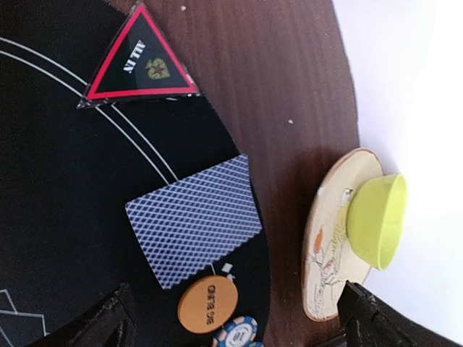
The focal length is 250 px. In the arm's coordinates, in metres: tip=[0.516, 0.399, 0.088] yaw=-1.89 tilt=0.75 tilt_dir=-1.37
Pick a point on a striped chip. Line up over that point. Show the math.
Striped chip: pixel (239, 335)
Spot straight below the gripper: (174, 257)
Error right in the image ≈ 0.047 m
Error up in the image ≈ -0.087 m
Image right, in the arm's axes = (cos(yaw), sin(yaw)) = (cos(-1.89), sin(-1.89)) = (-0.314, -0.949)
Image up, in the arm's axes = (-sin(yaw), cos(yaw)) = (0.949, -0.314)
Move = error right * image right + error up * image up = 0.047 * (-0.314, -0.949) + (-0.087) * (0.949, -0.314) = (-0.097, -0.017) m
New position = tip + move = (0.516, 0.399) + (-0.097, -0.017) = (0.419, 0.382) m
Distance to move = sqrt((-0.097)^2 + (-0.017)^2) = 0.098 m
Lined up already (within 0.02 m)? 0.098 >= 0.02, so no
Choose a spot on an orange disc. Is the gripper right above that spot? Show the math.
Orange disc: pixel (207, 306)
Spot straight below the gripper: (174, 257)
Error right in the image ≈ 0.020 m
Error up in the image ≈ -0.044 m
Image right, in the arm's axes = (cos(yaw), sin(yaw)) = (cos(-1.89), sin(-1.89)) = (-0.314, -0.949)
Image up, in the arm's axes = (-sin(yaw), cos(yaw)) = (0.949, -0.314)
Move = error right * image right + error up * image up = 0.020 * (-0.314, -0.949) + (-0.044) * (0.949, -0.314) = (-0.048, -0.005) m
New position = tip + move = (0.516, 0.399) + (-0.048, -0.005) = (0.468, 0.394) m
Distance to move = sqrt((-0.048)^2 + (-0.005)^2) = 0.048 m
Lined up (within 0.02 m)? 0.048 >= 0.02, so no
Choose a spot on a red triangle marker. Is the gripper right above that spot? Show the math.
Red triangle marker: pixel (141, 58)
Spot straight below the gripper: (174, 257)
Error right in the image ≈ -0.021 m
Error up in the image ≈ 0.112 m
Image right, in the arm's axes = (cos(yaw), sin(yaw)) = (cos(-1.89), sin(-1.89)) = (-0.314, -0.949)
Image up, in the arm's axes = (-sin(yaw), cos(yaw)) = (0.949, -0.314)
Move = error right * image right + error up * image up = -0.021 * (-0.314, -0.949) + 0.112 * (0.949, -0.314) = (0.113, -0.015) m
New position = tip + move = (0.516, 0.399) + (0.113, -0.015) = (0.629, 0.384) m
Distance to move = sqrt(0.113^2 + (-0.015)^2) = 0.114 m
Lined up (within 0.02 m)? 0.114 >= 0.02, so no
